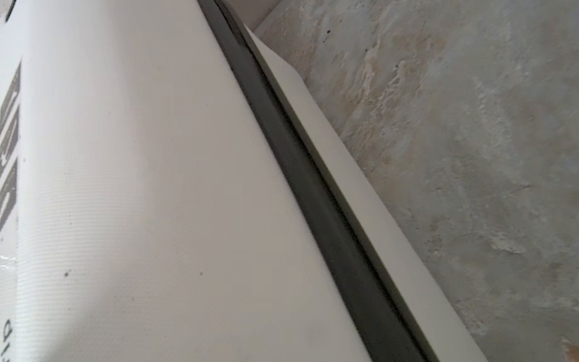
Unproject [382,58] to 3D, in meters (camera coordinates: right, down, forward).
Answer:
(0.058, -0.076, 0.315)

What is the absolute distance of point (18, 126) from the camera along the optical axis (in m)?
0.131

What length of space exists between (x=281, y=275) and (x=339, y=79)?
241 mm

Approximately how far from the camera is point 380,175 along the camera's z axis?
294 mm

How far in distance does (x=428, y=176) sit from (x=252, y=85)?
0.133m

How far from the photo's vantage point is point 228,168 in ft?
0.451

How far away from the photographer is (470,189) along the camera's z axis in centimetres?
25.5

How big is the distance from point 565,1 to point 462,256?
12.6 cm

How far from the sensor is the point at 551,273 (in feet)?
0.723

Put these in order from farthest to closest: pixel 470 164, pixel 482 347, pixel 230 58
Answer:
pixel 470 164
pixel 482 347
pixel 230 58

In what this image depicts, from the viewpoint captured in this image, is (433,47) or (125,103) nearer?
(125,103)

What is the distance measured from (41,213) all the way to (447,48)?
25.3 centimetres

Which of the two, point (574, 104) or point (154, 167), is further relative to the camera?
point (574, 104)

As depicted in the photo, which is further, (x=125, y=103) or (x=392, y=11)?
(x=392, y=11)

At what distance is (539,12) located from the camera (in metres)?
0.255

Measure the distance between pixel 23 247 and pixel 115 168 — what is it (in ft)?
0.105

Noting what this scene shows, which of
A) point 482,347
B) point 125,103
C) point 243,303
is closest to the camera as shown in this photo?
point 243,303

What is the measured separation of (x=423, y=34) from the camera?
0.298 meters

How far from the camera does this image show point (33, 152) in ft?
0.384

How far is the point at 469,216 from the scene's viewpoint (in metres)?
0.251

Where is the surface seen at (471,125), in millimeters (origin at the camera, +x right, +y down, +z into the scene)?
(95, -26, 262)

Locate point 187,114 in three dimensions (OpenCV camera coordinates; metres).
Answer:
(-0.037, -0.021, 0.145)

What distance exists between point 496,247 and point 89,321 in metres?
0.210
